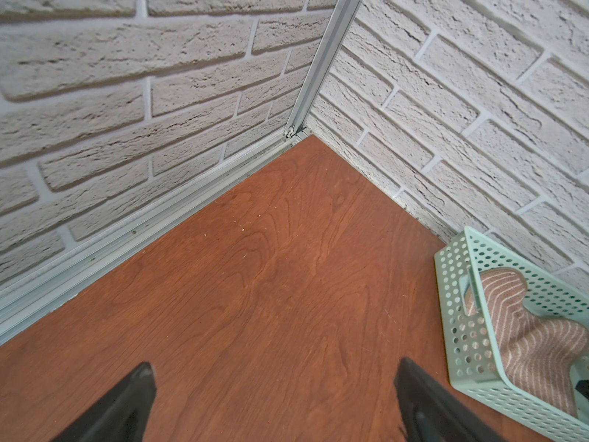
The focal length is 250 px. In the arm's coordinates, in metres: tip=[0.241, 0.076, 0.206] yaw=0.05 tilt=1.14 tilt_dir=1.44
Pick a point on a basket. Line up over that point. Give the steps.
Basket: pixel (455, 291)
Spot straight below the gripper: (207, 399)
Error right in the picture ≈ 0.373 m
Error up in the picture ≈ 0.142 m
Picture right, in the arm's axes = (cos(yaw), sin(yaw)) = (cos(0.05), sin(0.05)) = (0.999, 0.050)
Picture up, in the arm's axes = (-sin(yaw), cos(yaw)) = (-0.050, 0.999)
Move = error right · picture right + error up · picture up = 0.373 · (0.999, 0.050) + 0.142 · (-0.050, 0.999) = (0.366, 0.161) m
New position = tip + move = (0.241, 0.076) + (0.366, 0.161) = (0.607, 0.237) m
Distance to move = √(0.366² + 0.161²) = 0.400 m
Already lined up (within 0.02 m)? 0.400 ≥ 0.02, so no
